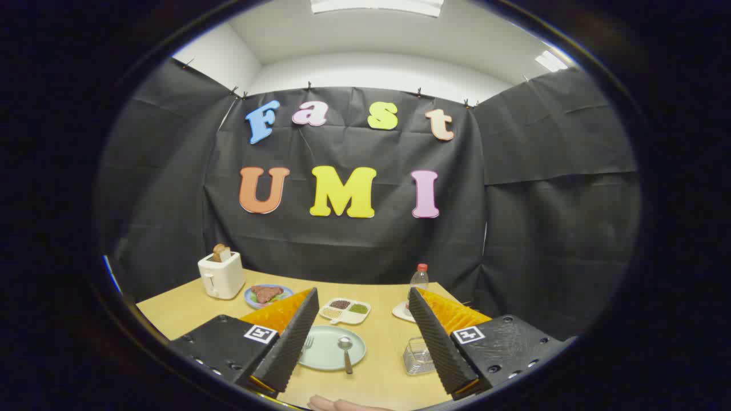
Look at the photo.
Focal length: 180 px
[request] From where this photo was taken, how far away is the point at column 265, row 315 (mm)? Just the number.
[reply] 82
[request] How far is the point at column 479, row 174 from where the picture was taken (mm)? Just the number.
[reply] 994
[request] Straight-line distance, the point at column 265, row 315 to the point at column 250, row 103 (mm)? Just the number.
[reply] 1480
